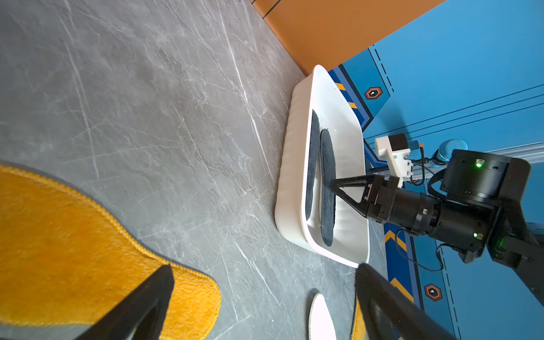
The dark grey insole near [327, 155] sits 15.4in from the gripper's fingertips.
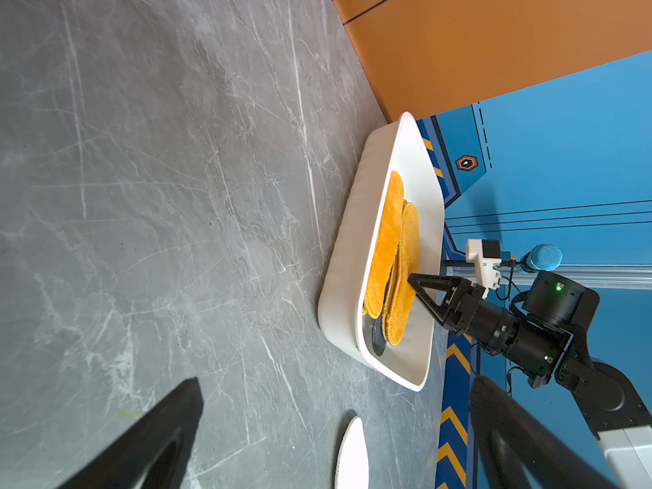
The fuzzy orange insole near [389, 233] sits 12.8in from the gripper's fingertips.
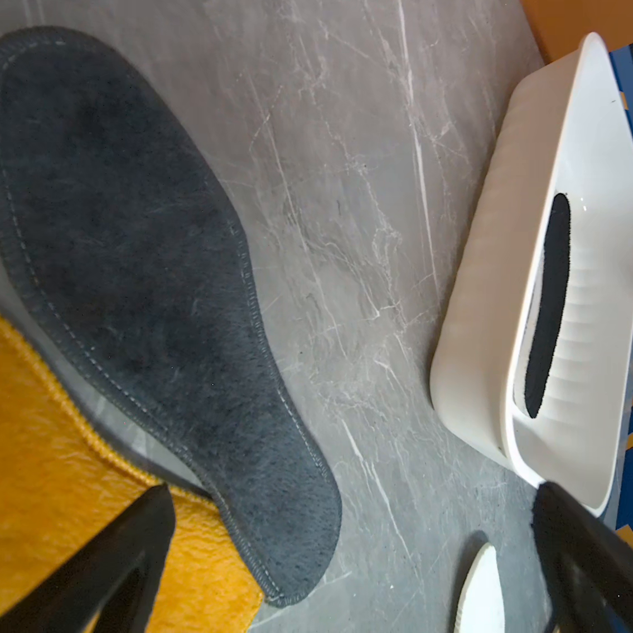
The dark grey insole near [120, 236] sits 5.0in from the gripper's fingertips.
